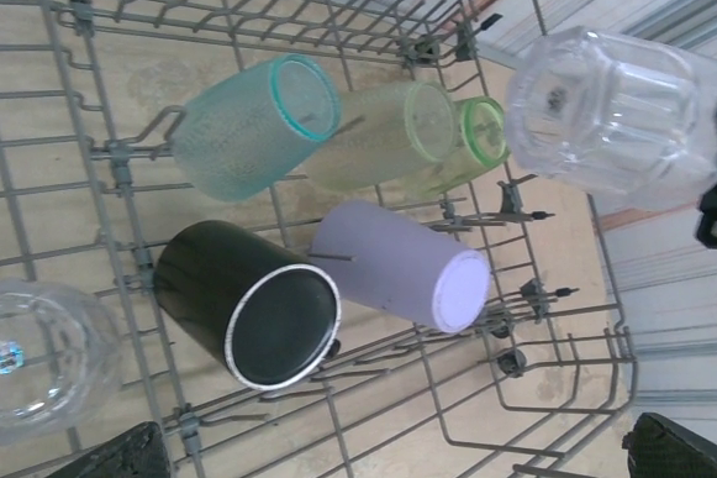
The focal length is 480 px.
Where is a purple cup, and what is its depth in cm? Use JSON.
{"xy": [412, 272], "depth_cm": 32.8}
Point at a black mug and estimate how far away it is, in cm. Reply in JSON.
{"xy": [262, 309], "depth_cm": 27.2}
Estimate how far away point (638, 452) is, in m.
0.09
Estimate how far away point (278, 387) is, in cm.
29.1
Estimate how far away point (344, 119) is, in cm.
35.9
